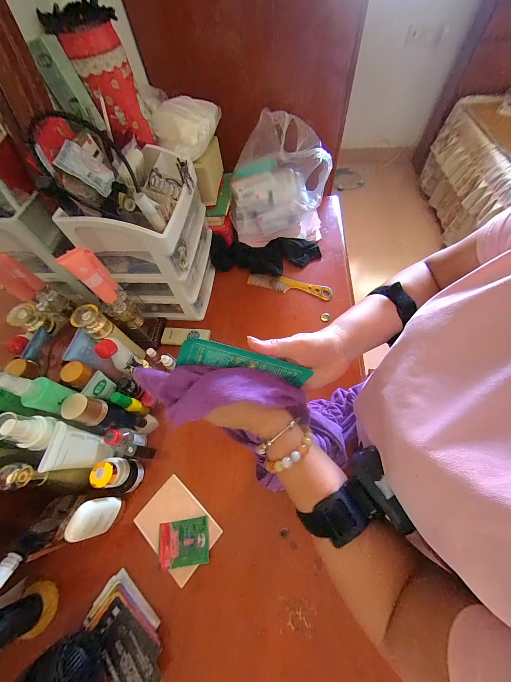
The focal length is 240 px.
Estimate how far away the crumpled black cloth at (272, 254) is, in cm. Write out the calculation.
Edges: (210, 252), (320, 259)
True size ≈ 29.0 cm
Size in the image = sqrt((320 - 210)^2 + (259 - 252)^2) = 110 px
Depth = focal length * true size / size in the image = 240 * 29.0 / 110 = 63.3 cm
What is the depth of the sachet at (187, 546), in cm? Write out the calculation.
Edges: (184, 519), (184, 567)
True size ≈ 7.4 cm
Size in the image = 567 - 519 = 48 px
Depth = focal length * true size / size in the image = 240 * 7.4 / 48 = 37.0 cm
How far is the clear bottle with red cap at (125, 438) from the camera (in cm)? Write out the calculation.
Edges: (103, 437), (146, 437)
True size ≈ 7.4 cm
Size in the image = 146 - 103 = 43 px
Depth = focal length * true size / size in the image = 240 * 7.4 / 43 = 41.3 cm
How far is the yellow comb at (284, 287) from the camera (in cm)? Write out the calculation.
Edges: (248, 277), (332, 295)
True size ≈ 21.6 cm
Size in the image = sqrt((332 - 248)^2 + (295 - 277)^2) = 86 px
Depth = focal length * true size / size in the image = 240 * 21.6 / 86 = 60.3 cm
